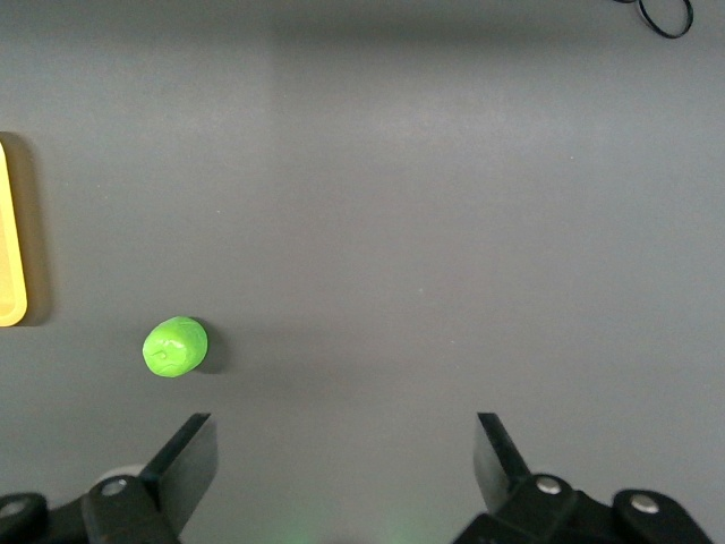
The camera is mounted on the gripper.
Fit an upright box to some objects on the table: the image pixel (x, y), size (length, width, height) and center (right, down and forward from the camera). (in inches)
green ball: [176, 346]; [2.7, 2.6, 2.6]; [-9.7, 3.7, 23.2] in

